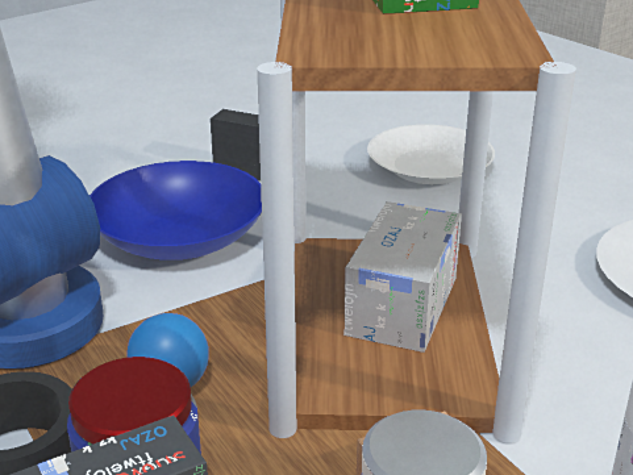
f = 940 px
Calculate the distance from the bowl located at column 177, row 208 to the ball located at column 171, row 344. [cm] Return JSON. Answer: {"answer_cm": 33.1}
camera to pixel column 69, row 55 distance pls
[cm] Return JSON. Answer: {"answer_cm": 149.5}
How far back from the lens is the ball located at column 171, row 344, in cm? Return JSON. Answer: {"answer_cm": 73.5}
depth from camera for the bowl located at column 177, row 208
[cm] Return JSON. Answer: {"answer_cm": 104.3}
